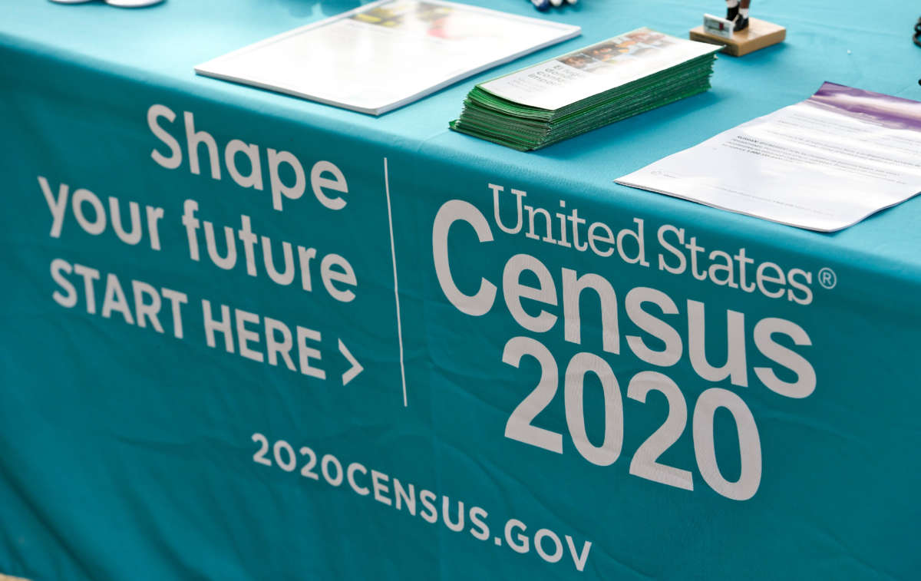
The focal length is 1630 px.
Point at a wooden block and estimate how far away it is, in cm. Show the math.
Position in the image: (744, 37)
Edge pixels: (691, 40), (786, 34)
Size in pixels = √((786 − 691)² + (40 − 34)²) = 95 px
Real size ≈ 9.5 cm
Distance = focal length × real size / size in pixels = 1630 × 9.5 / 95 = 163.0 cm
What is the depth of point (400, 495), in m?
1.607
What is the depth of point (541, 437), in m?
1.474
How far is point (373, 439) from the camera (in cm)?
159.9
